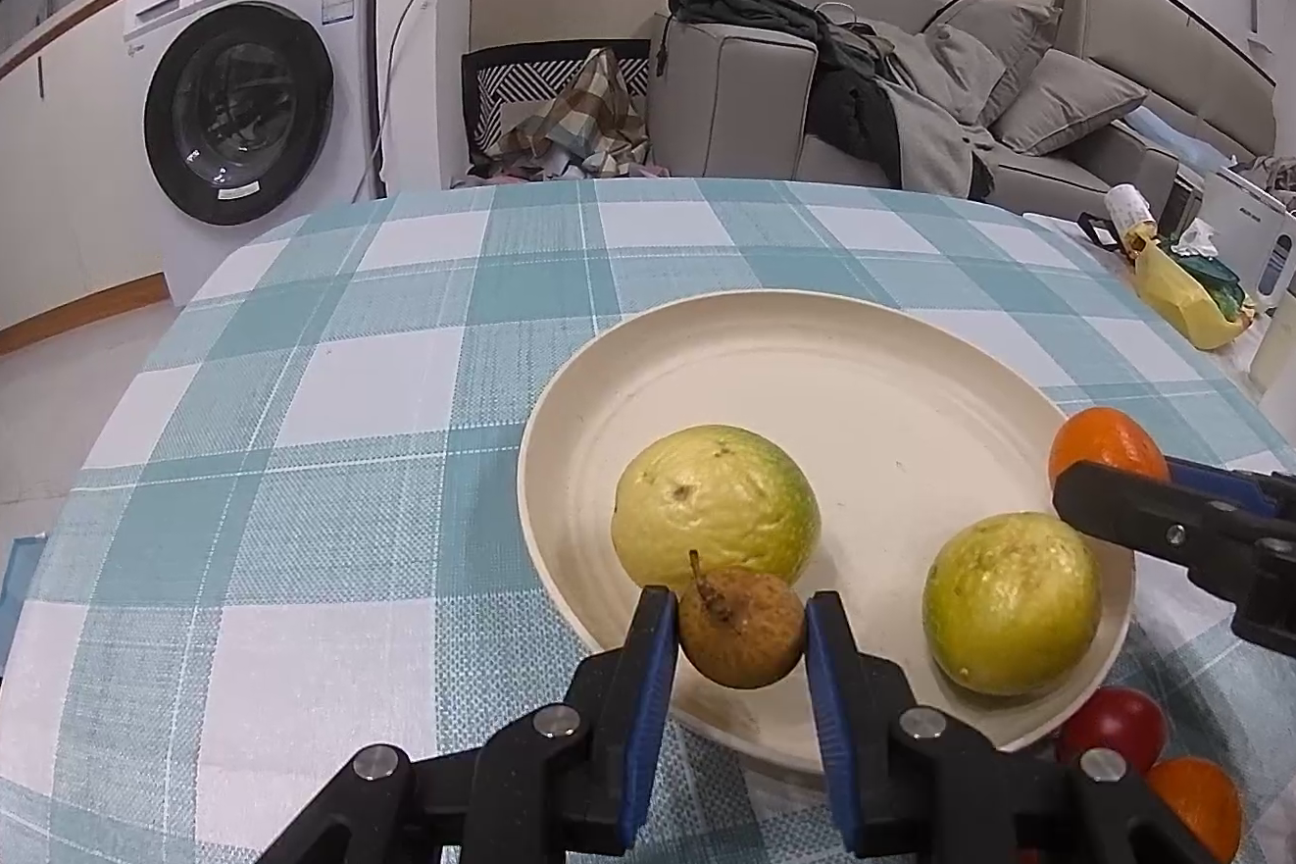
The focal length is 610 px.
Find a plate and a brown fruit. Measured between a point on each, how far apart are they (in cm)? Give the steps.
Plate: at (912, 434), depth ≈ 22.6 cm
Brown fruit: at (743, 621), depth ≈ 11.0 cm
Offset across the image ≈ 7.6 cm
Depth offset = 22.6 - 11.0 = 11.6 cm
Distance = sqrt(offset across the image^2 + depth offset^2) = sqrt(7.6^2 + 11.6^2) = 13.9 cm
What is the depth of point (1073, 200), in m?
1.252
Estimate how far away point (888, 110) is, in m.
1.015
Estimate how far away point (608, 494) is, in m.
0.183
